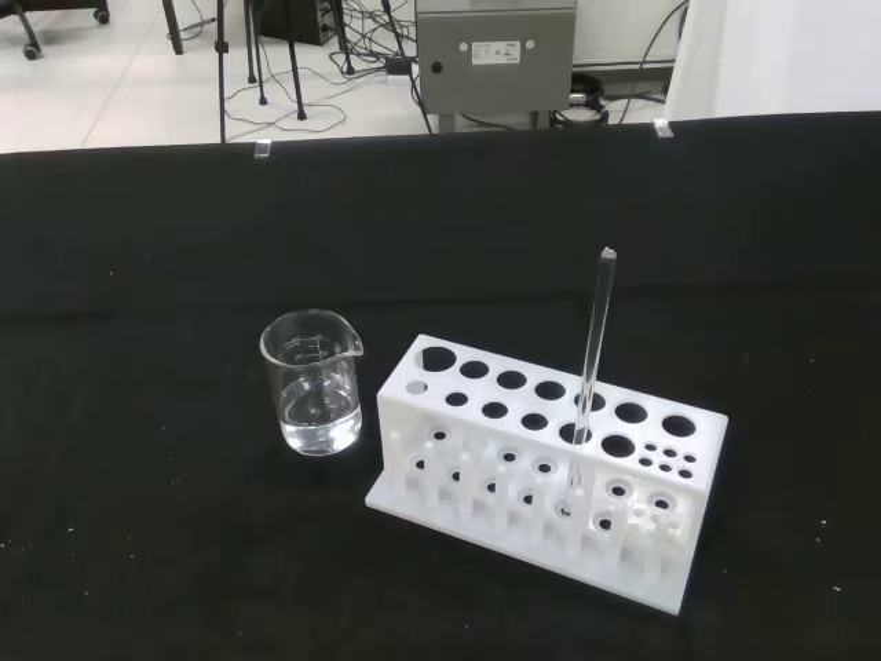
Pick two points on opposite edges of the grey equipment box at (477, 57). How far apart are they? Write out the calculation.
True size ≈ 44.4 cm
Edge pixels: (419, 57), (571, 57)
Apparent size = 571 - 419 = 152 px
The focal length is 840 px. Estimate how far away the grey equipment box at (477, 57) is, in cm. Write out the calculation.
Distance = focal length * true size / apparent size = 840 * 44.4 / 152 = 245.4 cm
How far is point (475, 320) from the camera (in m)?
0.783
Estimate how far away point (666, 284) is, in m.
0.818
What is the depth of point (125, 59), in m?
3.165
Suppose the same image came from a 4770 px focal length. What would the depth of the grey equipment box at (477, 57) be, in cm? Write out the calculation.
Distance = focal length * true size / apparent size = 4770 * 44.4 / 152 = 1393.3 cm
